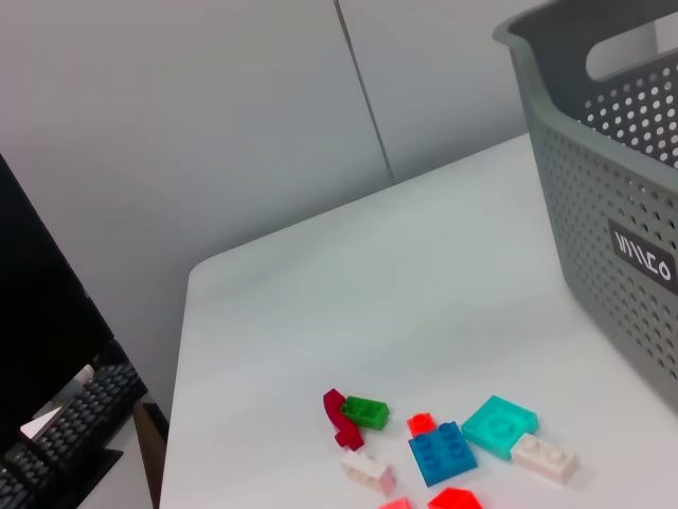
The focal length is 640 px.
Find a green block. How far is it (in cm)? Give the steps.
Location: (500, 423)
Endpoints: (481, 446), (519, 406)
Apparent span = √((519 - 481)² + (446 - 406)²) = 55 px
Actual span ≈ 3.4 cm
Depth = focal length × actual span / apparent span = 640 × 3.4 / 55 = 39.6 cm
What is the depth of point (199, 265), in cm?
75.2
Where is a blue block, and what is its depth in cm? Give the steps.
Location: (441, 451)
Endpoints: (418, 463), (466, 443)
Apparent span = √((466 - 418)² + (463 - 443)²) = 52 px
Actual span ≈ 3.0 cm
Depth = focal length × actual span / apparent span = 640 × 3.0 / 52 = 36.9 cm
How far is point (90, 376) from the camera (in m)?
0.997
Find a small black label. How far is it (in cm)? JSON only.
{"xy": [655, 262], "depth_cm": 30.3}
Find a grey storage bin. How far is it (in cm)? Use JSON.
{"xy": [620, 174], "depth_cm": 30.0}
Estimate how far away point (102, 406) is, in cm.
90.4
